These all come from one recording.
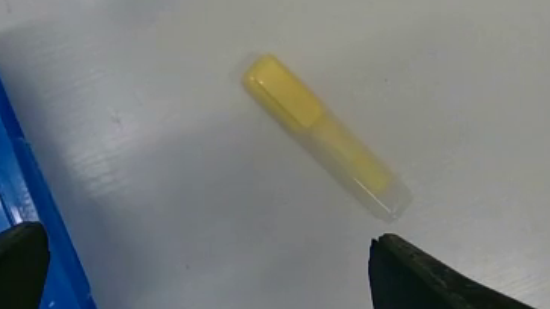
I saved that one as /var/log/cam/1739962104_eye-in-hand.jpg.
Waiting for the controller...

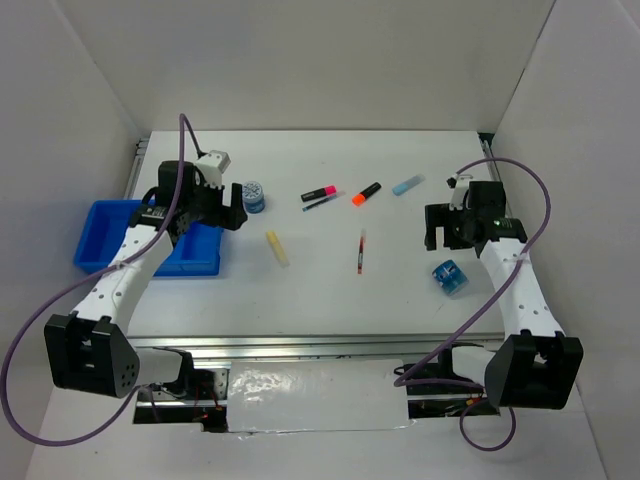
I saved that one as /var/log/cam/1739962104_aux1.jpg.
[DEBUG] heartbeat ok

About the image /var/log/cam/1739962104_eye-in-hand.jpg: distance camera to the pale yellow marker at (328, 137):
33 cm
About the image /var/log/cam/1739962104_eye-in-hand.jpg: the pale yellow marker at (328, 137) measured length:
12 cm
